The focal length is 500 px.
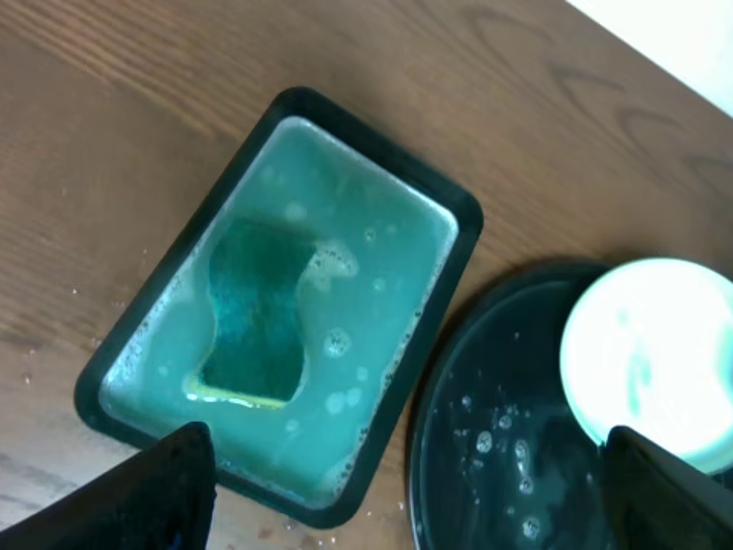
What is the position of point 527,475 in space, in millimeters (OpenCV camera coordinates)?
(134, 167, 400)

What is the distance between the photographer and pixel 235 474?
1.107 ft

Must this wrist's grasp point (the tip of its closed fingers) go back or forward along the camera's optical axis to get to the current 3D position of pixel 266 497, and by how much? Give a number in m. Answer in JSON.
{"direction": "forward", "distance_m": 0.243}

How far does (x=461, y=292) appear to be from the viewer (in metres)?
0.42

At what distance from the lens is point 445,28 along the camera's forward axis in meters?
0.48

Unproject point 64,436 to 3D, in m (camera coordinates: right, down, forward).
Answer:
(-0.185, 0.099, 0.320)

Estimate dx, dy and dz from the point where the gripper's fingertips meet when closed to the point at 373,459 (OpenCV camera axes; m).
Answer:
(-0.002, 0.100, 0.265)

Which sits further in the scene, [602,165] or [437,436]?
[602,165]

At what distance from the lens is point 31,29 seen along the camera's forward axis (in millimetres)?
365

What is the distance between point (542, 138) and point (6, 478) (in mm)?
500

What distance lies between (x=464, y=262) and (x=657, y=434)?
0.797ft

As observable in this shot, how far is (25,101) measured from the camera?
0.35 metres

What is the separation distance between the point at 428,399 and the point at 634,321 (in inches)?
8.51

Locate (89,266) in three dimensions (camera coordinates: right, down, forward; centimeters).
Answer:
(-18.3, -0.6, 34.4)

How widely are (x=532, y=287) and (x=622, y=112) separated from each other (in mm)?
254

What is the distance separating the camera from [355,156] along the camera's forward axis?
1.333 feet

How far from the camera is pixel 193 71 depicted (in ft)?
1.29

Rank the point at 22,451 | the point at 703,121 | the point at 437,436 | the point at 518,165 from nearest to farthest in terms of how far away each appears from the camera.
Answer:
the point at 22,451 < the point at 437,436 < the point at 518,165 < the point at 703,121

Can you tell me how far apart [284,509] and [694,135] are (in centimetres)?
59.5

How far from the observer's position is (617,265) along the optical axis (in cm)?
48.1

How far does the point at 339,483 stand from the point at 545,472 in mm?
178

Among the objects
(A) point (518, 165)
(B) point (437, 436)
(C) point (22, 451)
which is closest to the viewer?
(C) point (22, 451)

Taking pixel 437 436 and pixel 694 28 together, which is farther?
pixel 694 28

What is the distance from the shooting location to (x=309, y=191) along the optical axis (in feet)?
1.29

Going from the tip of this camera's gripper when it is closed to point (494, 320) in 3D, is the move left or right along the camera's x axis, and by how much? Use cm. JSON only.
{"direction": "right", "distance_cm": 10.3}

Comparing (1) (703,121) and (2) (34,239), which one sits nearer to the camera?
(2) (34,239)

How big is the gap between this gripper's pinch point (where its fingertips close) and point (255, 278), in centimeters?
28.3
